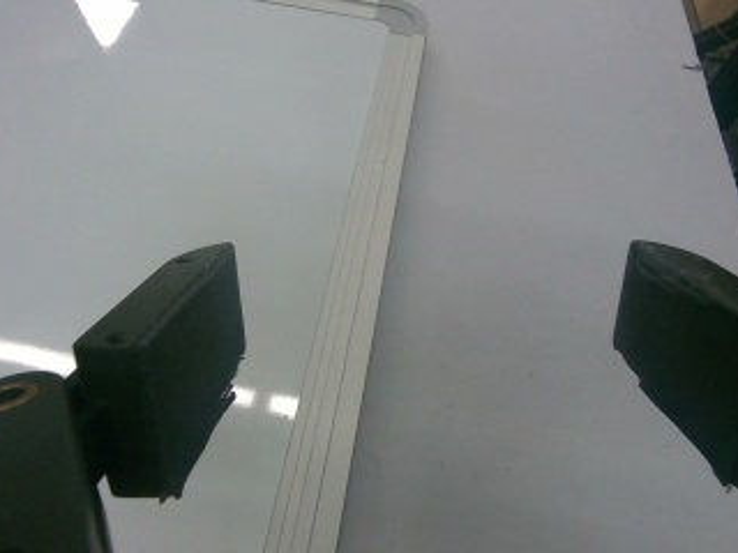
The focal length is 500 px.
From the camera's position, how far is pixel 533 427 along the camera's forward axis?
0.475 feet

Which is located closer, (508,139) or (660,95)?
(508,139)

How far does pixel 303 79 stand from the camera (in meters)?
0.219

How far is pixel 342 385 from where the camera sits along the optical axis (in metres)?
0.146

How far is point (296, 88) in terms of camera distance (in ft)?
0.709

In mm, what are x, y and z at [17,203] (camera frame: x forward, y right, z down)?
(176, -120, -25)

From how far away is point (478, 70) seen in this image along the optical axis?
0.232 metres

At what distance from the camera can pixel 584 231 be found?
18.5 cm

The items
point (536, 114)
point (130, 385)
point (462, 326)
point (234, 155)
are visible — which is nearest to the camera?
point (130, 385)

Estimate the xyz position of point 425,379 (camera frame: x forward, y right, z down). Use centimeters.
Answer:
(15.1, 1.7, 3.1)

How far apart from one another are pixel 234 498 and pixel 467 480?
6.2 centimetres

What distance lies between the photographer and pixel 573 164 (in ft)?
0.665

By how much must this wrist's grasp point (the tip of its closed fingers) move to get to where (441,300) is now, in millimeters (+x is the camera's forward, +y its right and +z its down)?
(54, 10, 2)

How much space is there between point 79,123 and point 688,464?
0.241 meters

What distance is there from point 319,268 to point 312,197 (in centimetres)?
3.1

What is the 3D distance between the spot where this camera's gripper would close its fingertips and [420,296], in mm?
55

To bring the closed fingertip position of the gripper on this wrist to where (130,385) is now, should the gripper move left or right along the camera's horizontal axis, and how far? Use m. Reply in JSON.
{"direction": "left", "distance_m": 0.046}

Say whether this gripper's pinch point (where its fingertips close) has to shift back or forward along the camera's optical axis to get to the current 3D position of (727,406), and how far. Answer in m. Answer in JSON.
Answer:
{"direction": "back", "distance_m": 0.041}

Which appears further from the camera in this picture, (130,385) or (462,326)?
(462,326)

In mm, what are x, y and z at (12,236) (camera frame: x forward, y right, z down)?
(169, -116, -13)

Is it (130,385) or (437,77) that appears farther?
(437,77)

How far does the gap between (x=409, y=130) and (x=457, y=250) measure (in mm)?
62

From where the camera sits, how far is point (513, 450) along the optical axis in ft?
0.463

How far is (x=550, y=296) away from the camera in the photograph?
0.169 metres

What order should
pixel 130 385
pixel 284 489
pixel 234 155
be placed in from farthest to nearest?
pixel 234 155
pixel 284 489
pixel 130 385

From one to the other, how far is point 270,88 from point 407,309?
118 mm

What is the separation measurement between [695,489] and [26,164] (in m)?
0.243
